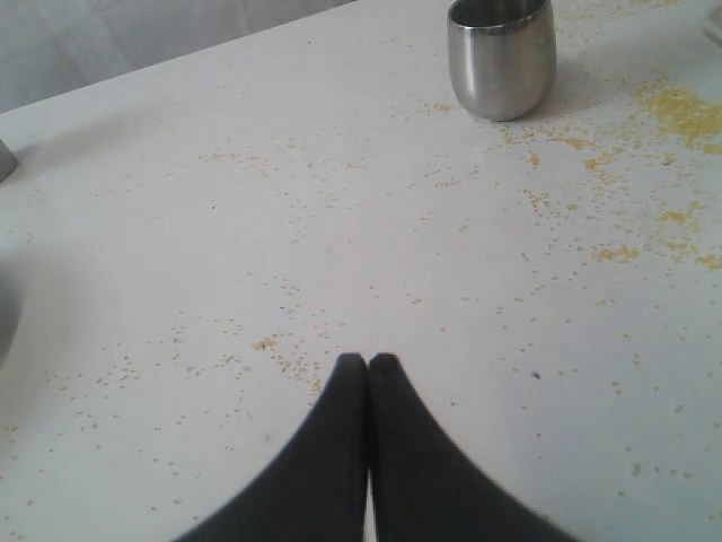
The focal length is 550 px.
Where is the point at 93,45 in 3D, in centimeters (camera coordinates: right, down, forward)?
(-35.2, -26.5, 74.1)

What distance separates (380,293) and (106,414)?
160 millimetres

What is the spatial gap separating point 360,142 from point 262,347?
19.7 centimetres

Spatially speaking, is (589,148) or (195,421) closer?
(195,421)

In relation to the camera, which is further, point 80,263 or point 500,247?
point 80,263

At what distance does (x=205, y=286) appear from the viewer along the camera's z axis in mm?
356

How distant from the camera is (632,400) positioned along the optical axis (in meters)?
0.235

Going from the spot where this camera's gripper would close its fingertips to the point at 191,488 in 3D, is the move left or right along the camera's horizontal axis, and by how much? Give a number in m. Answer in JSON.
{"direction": "left", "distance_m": 0.078}

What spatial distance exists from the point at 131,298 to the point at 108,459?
0.117 m

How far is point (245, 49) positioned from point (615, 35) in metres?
0.394

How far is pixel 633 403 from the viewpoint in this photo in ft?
0.768

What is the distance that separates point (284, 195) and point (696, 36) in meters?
0.333

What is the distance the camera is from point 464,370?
26.4cm

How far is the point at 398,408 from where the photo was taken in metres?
0.091

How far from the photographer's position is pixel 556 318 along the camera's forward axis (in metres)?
0.274

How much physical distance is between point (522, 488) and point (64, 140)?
22.02 inches

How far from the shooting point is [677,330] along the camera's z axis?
0.254 meters

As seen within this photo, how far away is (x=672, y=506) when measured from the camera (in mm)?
202

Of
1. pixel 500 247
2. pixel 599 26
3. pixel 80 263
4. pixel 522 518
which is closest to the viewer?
pixel 522 518

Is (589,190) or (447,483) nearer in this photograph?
(447,483)

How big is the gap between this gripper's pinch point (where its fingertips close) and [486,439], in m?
0.138

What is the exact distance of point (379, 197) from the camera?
1.251 ft

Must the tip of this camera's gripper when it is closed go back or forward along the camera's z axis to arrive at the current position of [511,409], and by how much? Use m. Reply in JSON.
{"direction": "forward", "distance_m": 0.125}

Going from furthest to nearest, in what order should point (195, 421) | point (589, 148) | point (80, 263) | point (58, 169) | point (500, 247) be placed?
point (58, 169) → point (80, 263) → point (589, 148) → point (500, 247) → point (195, 421)

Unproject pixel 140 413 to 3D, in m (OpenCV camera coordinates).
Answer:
(-0.114, 0.088, 0.293)

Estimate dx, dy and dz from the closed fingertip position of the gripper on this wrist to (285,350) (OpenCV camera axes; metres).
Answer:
(-0.041, 0.025, 0.181)

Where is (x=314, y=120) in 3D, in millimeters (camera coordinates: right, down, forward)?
(-39, -110, 484)
